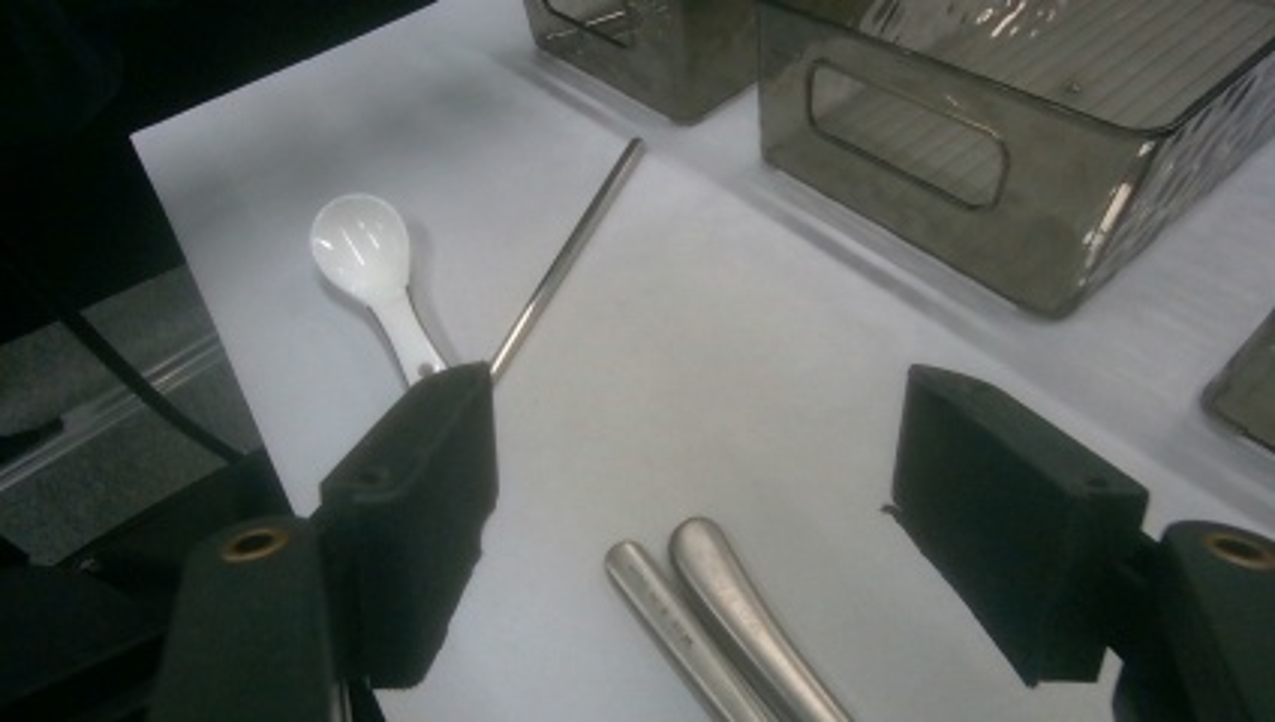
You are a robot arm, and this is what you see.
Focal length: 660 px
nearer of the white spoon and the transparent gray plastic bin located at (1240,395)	The transparent gray plastic bin.
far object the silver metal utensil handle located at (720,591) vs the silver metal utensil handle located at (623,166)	The silver metal utensil handle located at (623,166).
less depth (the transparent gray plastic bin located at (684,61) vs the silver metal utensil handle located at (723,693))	The silver metal utensil handle.
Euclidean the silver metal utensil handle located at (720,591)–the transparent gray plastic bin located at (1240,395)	161 millimeters.
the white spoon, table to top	20 millimeters.
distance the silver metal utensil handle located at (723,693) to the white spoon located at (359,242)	240 millimeters.
